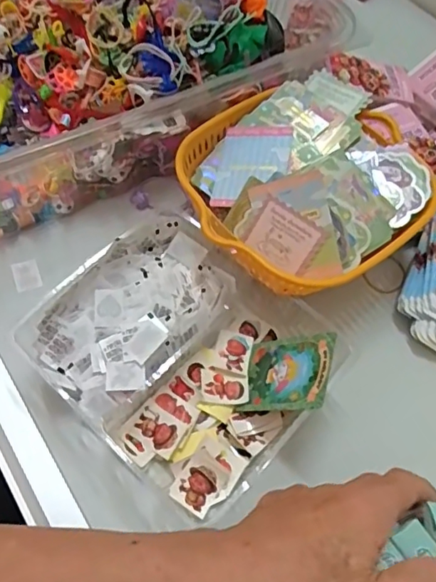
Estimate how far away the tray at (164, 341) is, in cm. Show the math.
Edge pixels: (79, 266), (271, 460)
Physical size ≈ 22.0 cm
Apparent size = √((271 - 79)² + (460 - 266)²) = 273 px
Focal length ≈ 530 px
Depth = focal length · physical size / apparent size = 530 · 22.0 / 273 = 42.7 cm
